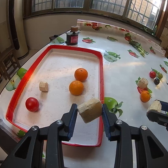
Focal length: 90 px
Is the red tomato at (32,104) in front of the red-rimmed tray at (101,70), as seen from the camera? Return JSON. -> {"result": true}
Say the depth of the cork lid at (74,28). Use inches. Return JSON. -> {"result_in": 12.7}
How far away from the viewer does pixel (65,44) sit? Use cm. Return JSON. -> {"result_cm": 38.1}
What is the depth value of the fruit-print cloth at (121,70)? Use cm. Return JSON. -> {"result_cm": 29.1}
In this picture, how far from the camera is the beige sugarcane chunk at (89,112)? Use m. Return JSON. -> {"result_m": 0.103}
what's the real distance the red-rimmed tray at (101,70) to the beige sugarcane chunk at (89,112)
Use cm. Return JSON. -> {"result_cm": 16.5}
